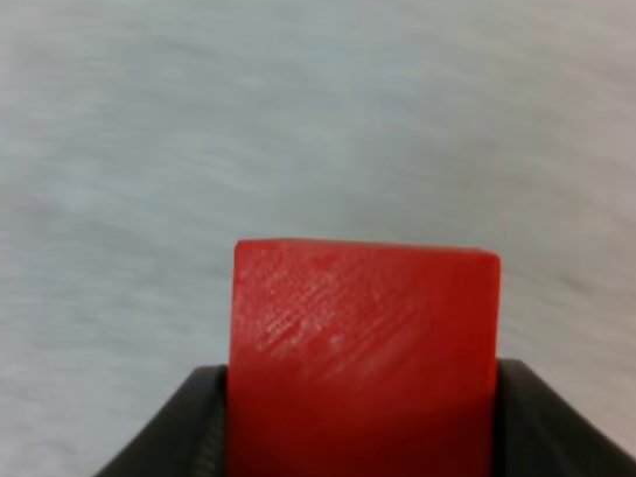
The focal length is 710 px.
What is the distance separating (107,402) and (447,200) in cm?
20.7

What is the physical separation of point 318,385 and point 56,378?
293 millimetres

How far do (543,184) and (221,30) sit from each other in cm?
19.6

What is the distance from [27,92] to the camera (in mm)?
401

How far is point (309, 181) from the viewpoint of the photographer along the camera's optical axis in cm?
38.5

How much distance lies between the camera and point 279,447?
114mm

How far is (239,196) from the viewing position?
38.5cm

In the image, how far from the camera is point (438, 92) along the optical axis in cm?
39.2

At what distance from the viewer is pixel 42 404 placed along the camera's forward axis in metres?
0.366

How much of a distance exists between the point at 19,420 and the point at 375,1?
29.5 centimetres

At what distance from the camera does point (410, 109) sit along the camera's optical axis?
39.1 centimetres

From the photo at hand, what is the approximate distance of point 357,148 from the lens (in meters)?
0.388

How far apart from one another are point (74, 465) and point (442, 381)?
30.1 centimetres

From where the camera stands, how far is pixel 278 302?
0.116 m

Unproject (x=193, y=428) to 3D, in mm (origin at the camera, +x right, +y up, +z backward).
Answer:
(-18, -27, -99)

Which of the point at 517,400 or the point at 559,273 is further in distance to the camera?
the point at 559,273

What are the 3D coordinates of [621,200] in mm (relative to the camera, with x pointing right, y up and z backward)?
(159, 20, -377)

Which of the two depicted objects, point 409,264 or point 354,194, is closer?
point 409,264

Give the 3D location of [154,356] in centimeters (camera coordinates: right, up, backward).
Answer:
(-8.5, -6.2, -36.9)

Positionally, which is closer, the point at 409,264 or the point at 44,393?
the point at 409,264

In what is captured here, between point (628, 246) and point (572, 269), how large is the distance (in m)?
0.031
